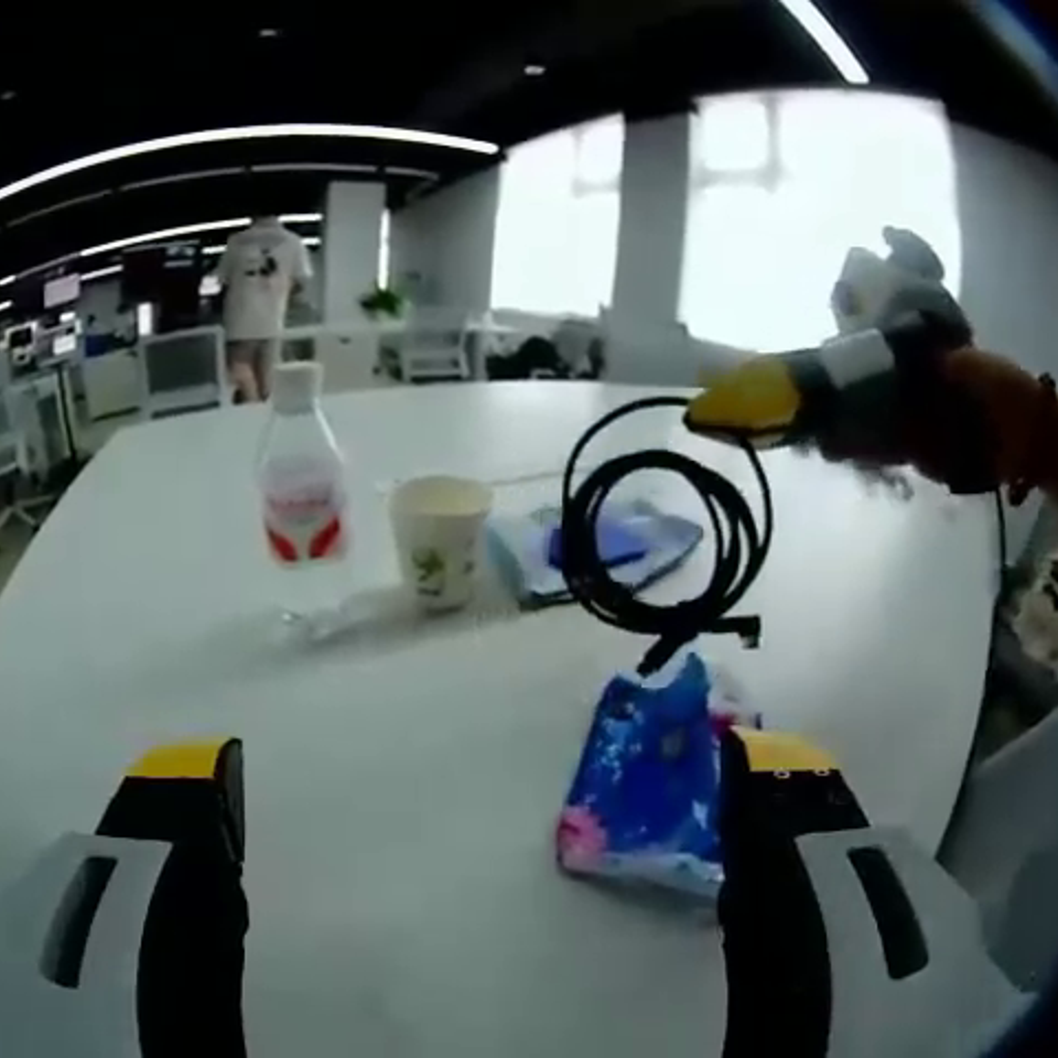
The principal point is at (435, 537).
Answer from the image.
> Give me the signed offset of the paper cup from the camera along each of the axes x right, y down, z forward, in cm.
(-1.7, 2.7, 32.4)
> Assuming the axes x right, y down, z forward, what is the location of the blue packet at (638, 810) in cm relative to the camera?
(8.2, 12.9, 18.9)
